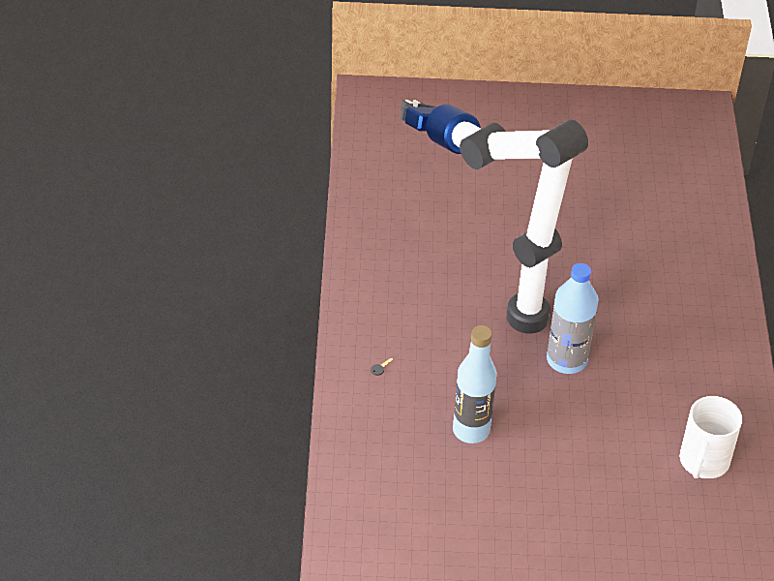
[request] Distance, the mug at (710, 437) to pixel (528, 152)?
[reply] 0.5 meters
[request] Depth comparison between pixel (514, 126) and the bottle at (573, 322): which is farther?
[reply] pixel (514, 126)
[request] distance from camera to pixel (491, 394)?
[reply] 2.8 meters
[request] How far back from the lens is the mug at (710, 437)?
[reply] 2.8 meters
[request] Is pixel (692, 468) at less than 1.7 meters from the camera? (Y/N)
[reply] N
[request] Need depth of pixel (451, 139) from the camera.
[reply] 2.9 meters
